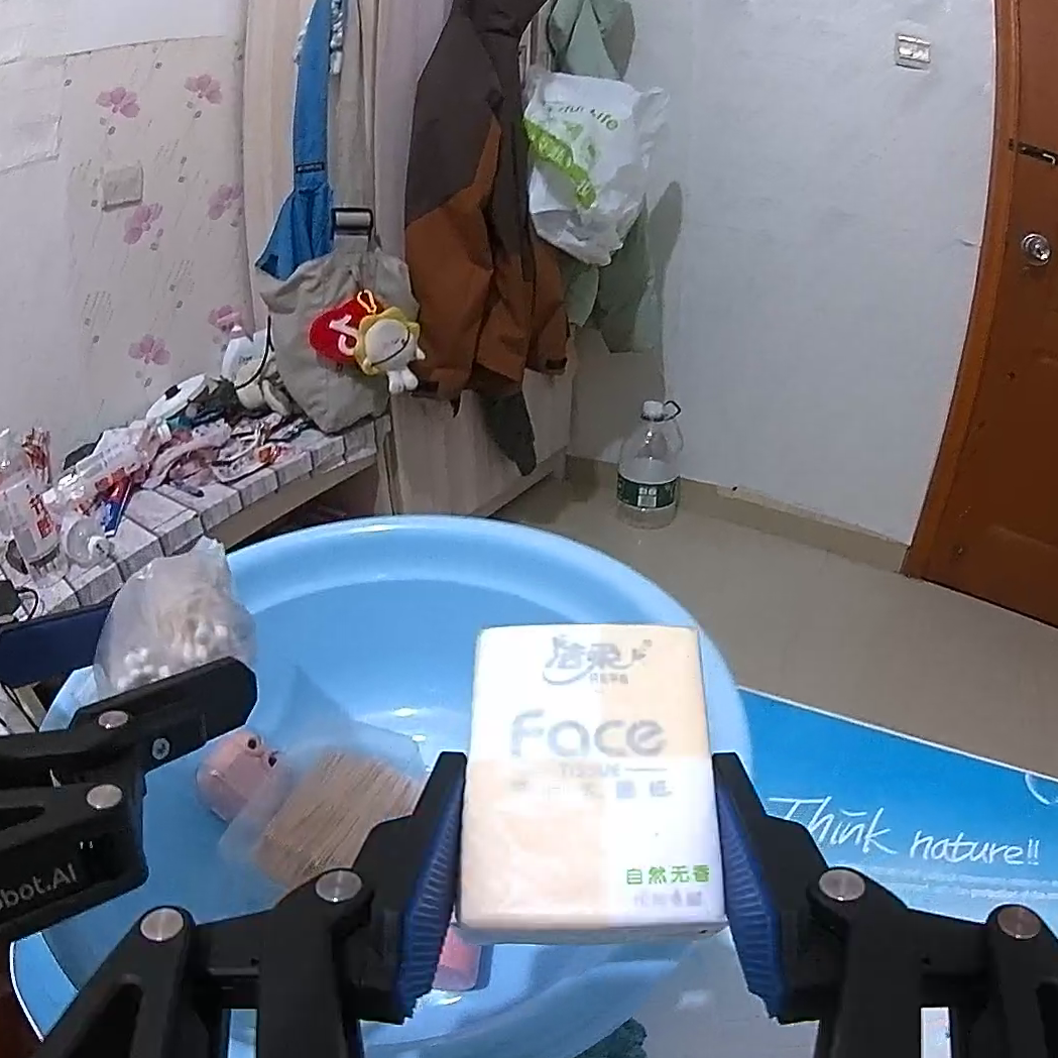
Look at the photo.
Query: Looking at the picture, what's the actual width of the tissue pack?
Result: Approx. 0.044 m
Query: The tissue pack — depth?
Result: Approx. 0.101 m
